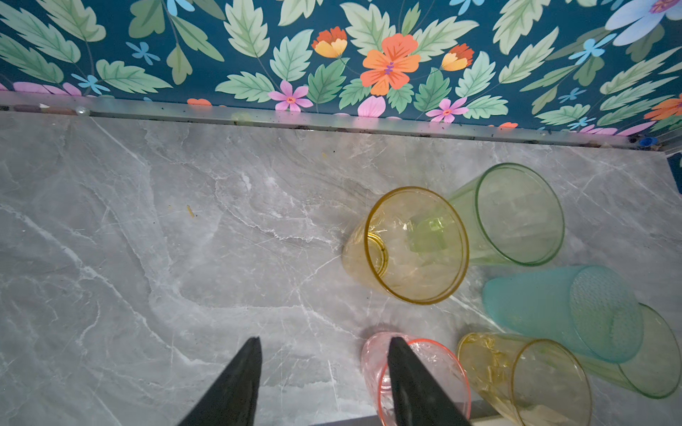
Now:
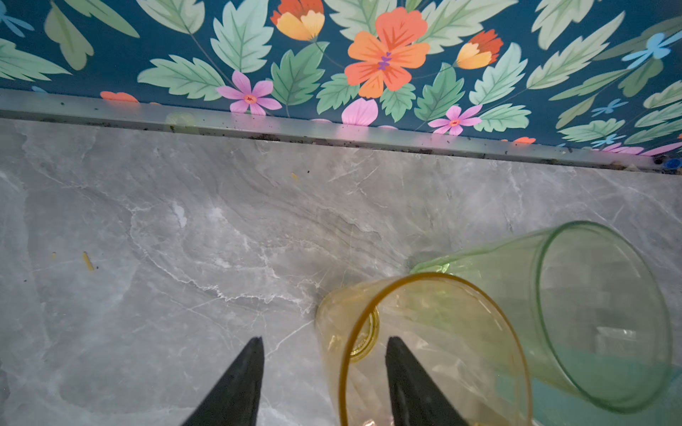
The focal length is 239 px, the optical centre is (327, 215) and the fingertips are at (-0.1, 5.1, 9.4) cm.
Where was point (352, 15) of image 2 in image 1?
[366, 40]
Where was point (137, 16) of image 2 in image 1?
[226, 48]
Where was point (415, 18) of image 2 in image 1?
[409, 39]
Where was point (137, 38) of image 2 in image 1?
[222, 62]
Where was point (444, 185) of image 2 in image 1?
[439, 160]
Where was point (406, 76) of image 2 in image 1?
[405, 78]
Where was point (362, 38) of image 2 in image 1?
[372, 53]
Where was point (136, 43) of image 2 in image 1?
[220, 65]
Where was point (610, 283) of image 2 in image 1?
[533, 208]
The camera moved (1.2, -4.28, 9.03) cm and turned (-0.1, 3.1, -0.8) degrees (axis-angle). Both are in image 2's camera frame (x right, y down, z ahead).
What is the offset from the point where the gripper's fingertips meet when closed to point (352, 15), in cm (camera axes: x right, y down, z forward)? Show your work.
Same point in image 1: (366, 40)
Lens distortion: small, but non-square pixels can throw off triangulation
Depth ≈ 17.9 cm
Right of the camera ≈ 1.9 cm
Down from the camera ≈ -14.0 cm
From the fingertips = (right, down, depth) - fingertips = (1.9, -14.0, 17.9) - (-0.1, 5.1, 9.4) = (2.0, -19.1, 8.5) cm
Is that point where the fingertips would close? no
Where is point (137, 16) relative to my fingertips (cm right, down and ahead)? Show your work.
Same point in image 1: (226, 48)
Lens distortion: small
Corrected for the turn = (226, 48) rotated by (0.1, -3.1, 0.8) degrees = (213, 42)
Disparity in x = 213 - 137 = 76 px
Pixels from centre = 213 - 327 = -114 px
Depth = (focal length × move right - pixels from centre × move ahead) / disparity = (239 × 1.2 - (-114) × 9.03) / 76 = (286.8 - (-1029.42)) / 76 = 1316.22 / 76 = 17.3 cm
Right of the camera ≈ -13.7 cm
Down from the camera ≈ -13.5 cm
From the fingertips = (right, down, depth) - fingertips = (-13.7, -13.5, 17.3) - (-0.1, 5.1, 9.4) = (-13.6, -18.6, 7.9) cm
Is that point where the fingertips would close? no
